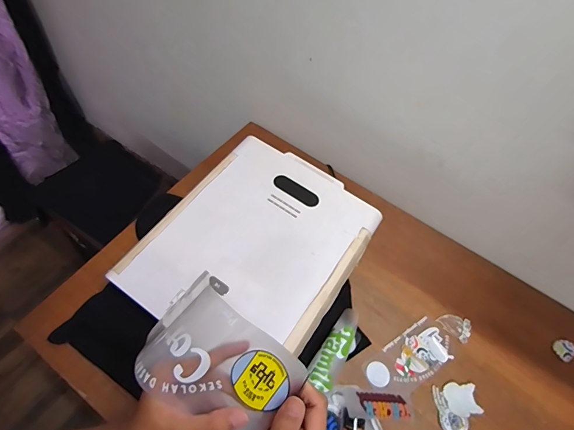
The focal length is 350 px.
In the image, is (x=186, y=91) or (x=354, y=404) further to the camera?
(x=186, y=91)

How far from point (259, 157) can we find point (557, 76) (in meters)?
0.661

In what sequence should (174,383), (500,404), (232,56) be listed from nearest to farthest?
1. (174,383)
2. (500,404)
3. (232,56)

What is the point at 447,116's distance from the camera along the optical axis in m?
0.943

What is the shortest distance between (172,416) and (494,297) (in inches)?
37.59

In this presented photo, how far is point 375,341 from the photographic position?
88.2 centimetres

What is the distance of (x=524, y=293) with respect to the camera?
1.019 m

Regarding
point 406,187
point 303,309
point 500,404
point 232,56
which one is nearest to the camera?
point 303,309

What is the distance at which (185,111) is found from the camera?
197.8 centimetres

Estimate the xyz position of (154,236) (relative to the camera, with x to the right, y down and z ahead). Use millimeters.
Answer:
(-287, 47, 733)

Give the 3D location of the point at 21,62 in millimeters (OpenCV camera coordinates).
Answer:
(-1299, -751, 1610)

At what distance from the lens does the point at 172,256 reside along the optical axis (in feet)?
2.359

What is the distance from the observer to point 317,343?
2.692 feet

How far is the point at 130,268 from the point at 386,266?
2.197ft

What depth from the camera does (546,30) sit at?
774 millimetres

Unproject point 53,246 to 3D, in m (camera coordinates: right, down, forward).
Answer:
(-1.123, 0.150, 1.591)

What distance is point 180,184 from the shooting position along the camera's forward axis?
3.297 feet

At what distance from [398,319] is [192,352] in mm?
726

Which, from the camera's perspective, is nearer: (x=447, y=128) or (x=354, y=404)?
(x=354, y=404)

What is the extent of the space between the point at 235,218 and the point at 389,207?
565mm

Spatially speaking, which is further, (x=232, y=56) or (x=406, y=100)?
(x=232, y=56)

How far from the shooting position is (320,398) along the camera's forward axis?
0.303 meters

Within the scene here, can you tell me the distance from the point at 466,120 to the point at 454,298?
0.462 metres
